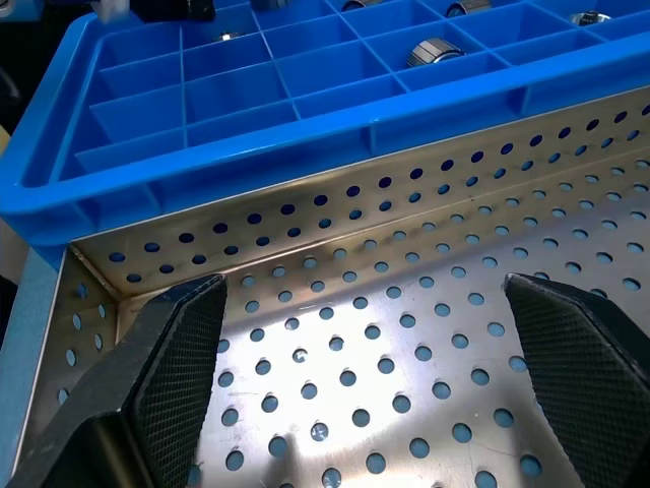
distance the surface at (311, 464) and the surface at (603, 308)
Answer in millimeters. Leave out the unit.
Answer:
102
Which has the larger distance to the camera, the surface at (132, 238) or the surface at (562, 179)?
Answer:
surface at (562, 179)
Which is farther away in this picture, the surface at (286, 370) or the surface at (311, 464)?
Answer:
surface at (286, 370)
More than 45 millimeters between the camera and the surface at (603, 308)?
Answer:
Yes
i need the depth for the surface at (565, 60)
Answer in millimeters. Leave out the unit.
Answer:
173
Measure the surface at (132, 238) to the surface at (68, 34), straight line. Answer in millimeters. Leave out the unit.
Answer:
216
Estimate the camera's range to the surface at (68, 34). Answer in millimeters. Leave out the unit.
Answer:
284
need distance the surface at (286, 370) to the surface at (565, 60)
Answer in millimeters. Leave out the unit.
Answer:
177
